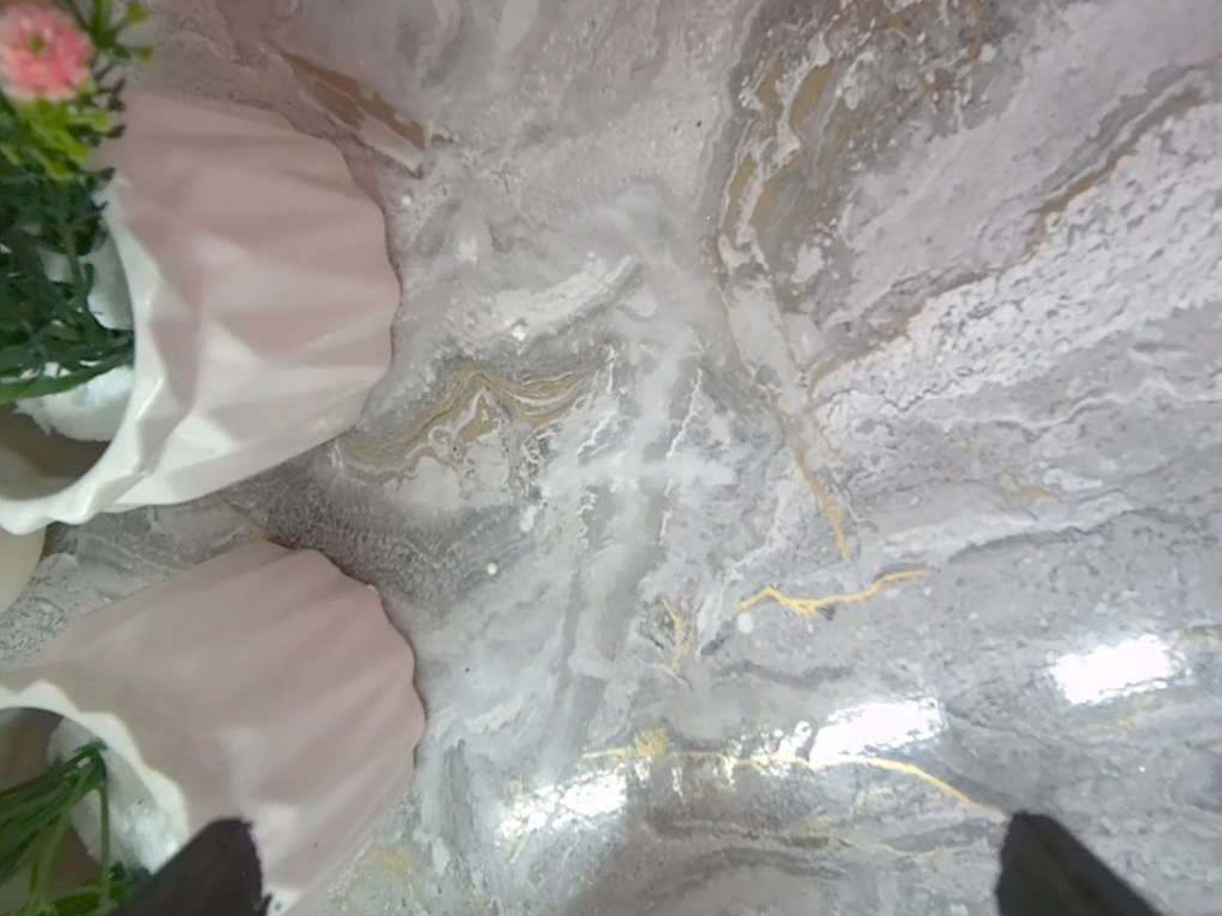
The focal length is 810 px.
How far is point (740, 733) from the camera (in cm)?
21.5
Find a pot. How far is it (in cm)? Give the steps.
Position in the image: (242, 215)
Opposite edges: (72, 522), (317, 140)
Span in pixels = sqrt((317 - 72)^2 + (522 - 140)^2) = 454 px
True span ≈ 9.9 cm
Depth = focal length * true span / span in pixels = 810 * 9.9 / 454 = 17.7 cm
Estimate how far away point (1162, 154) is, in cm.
16.6
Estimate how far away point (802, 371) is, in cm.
19.4
